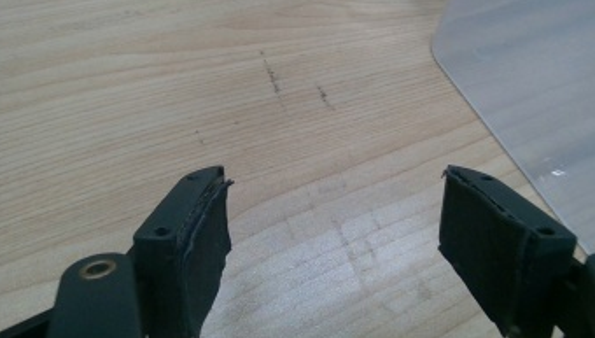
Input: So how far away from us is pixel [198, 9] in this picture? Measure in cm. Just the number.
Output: 21.6
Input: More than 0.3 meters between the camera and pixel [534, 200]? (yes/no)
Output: No
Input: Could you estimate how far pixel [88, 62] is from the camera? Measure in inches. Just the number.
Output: 7.7
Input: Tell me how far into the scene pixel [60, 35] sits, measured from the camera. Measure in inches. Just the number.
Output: 8.0
